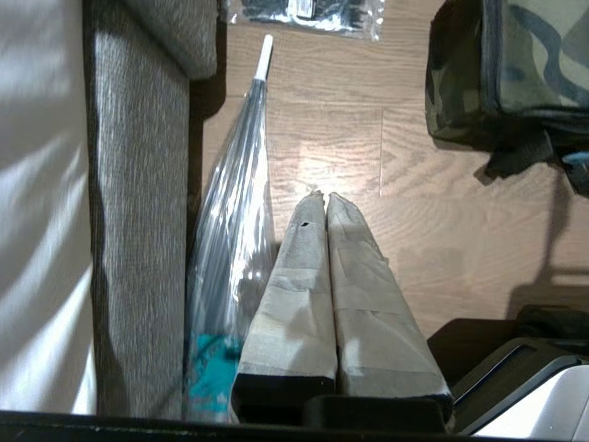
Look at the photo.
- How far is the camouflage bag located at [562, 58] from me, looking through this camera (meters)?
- 0.418m
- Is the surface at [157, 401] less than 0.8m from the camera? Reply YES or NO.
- YES
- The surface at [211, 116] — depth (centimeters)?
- 59.5cm
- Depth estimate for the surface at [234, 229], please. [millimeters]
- 529mm
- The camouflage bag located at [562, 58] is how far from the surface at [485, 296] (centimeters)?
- 32.9cm
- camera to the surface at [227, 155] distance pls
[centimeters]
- 55.8cm
